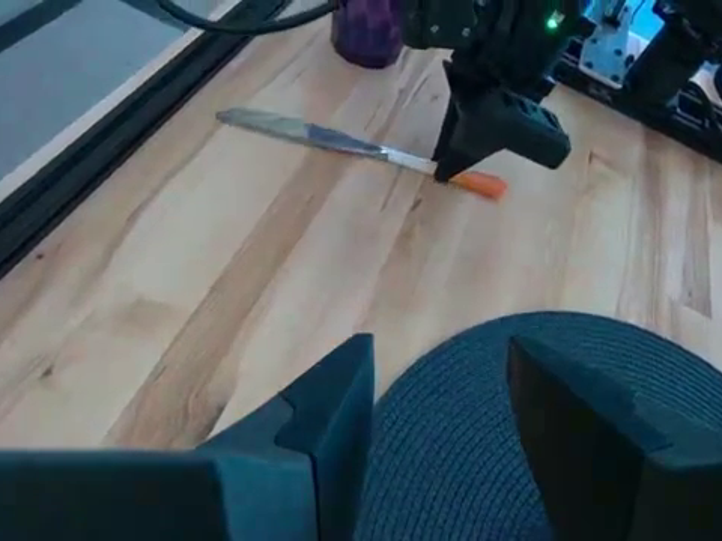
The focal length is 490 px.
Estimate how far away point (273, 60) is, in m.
0.39
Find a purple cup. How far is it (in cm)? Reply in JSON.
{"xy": [364, 30], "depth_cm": 39.0}
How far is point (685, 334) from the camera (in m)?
0.36
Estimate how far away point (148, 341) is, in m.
0.26
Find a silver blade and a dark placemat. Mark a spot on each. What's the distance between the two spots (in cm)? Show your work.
Silver blade: at (274, 125), depth ≈ 35.5 cm
Dark placemat: at (448, 490), depth ≈ 26.2 cm
Gap in the image plane ≈ 25.5 cm
Depth gap = 35.5 − 26.2 = 9.3 cm
Straight-line distance = √(gap in the image plane² + depth gap²) = √(25.5² + 9.3²) = 27.1 cm
